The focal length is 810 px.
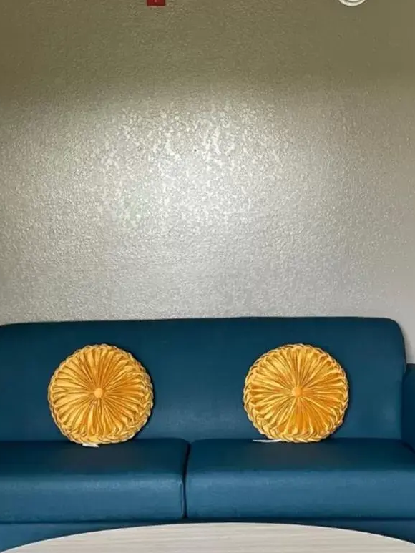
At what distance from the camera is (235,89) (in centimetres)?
326

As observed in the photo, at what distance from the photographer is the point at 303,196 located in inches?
130

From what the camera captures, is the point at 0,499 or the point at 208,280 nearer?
the point at 0,499

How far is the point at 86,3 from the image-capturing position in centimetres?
325

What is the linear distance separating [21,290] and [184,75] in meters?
1.08

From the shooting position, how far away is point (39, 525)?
257cm

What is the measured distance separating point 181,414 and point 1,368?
73 centimetres

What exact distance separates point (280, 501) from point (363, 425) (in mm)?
619

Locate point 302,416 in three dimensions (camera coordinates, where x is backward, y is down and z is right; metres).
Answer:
(-2.92, 0.51, 0.35)

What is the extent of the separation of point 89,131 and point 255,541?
1.85 m

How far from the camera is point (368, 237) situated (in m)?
3.30

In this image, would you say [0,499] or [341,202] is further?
[341,202]

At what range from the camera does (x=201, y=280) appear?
334cm

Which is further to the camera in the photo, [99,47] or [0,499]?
[99,47]

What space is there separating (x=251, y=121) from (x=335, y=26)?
18.6 inches

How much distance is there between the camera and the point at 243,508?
2.55 metres

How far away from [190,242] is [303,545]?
5.13 feet

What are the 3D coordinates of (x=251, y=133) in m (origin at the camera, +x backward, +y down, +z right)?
(-3.28, -0.56, 0.17)

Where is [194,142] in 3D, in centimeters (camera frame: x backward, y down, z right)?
(-328, -53, -5)

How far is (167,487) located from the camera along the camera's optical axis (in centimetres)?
255

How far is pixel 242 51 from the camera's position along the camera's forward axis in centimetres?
325
